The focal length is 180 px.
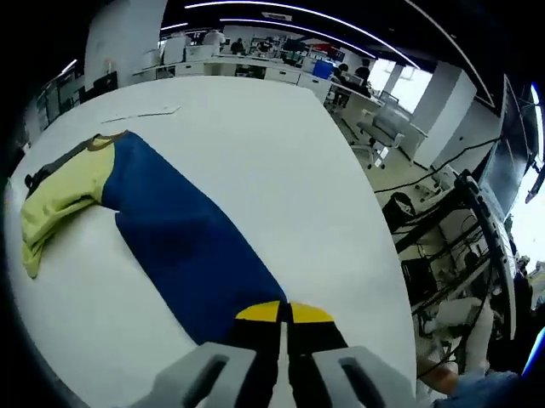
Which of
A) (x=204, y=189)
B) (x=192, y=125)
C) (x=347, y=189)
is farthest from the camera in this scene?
(x=192, y=125)

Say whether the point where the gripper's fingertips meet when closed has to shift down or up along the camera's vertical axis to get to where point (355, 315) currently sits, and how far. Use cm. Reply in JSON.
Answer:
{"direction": "down", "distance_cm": 4.4}

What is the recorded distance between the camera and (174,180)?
0.615 ft

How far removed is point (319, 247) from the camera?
0.635 ft

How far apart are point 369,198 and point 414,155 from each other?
3570 mm

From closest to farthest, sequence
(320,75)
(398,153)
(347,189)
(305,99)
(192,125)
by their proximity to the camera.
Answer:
1. (347,189)
2. (192,125)
3. (305,99)
4. (320,75)
5. (398,153)

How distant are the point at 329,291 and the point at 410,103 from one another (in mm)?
5111

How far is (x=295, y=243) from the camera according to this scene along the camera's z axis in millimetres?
190

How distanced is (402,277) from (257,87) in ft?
2.418

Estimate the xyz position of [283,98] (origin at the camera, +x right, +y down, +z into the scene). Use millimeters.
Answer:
(10, -405, 504)

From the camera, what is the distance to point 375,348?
13.2cm

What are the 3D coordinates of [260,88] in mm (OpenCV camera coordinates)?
(-78, -486, 539)

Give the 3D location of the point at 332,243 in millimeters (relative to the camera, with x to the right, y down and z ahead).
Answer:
(59, 29, 201)

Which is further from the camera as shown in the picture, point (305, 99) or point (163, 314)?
point (305, 99)

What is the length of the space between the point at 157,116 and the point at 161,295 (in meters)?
0.419

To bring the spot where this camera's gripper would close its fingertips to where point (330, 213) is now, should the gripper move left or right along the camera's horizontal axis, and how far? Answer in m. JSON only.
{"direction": "right", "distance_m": 0.053}

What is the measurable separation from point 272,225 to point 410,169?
11.404 feet

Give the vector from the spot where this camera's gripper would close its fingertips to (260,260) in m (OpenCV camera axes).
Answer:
(-0.030, -0.017, 0.031)

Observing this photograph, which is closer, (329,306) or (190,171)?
(329,306)

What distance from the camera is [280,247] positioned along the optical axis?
18.3 cm

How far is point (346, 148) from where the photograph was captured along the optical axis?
36.1cm

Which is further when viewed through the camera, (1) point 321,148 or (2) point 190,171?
(1) point 321,148

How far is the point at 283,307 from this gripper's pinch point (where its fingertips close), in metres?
0.023

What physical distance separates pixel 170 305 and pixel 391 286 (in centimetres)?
23.7

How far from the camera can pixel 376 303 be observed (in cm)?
16.5

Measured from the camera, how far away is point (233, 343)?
0.062m

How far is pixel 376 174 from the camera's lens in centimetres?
197.3
